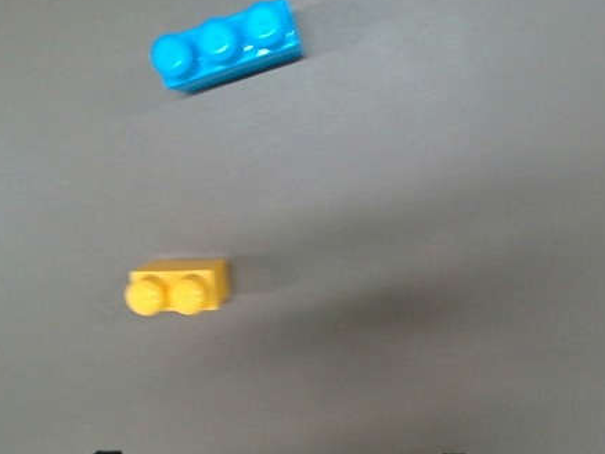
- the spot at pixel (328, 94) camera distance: 39.8 cm
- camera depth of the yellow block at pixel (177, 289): 38.4 cm
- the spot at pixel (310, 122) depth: 40.2 cm
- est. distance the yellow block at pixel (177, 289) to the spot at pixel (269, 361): 10.4 cm
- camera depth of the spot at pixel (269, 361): 43.5 cm
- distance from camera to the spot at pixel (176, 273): 39.4 cm
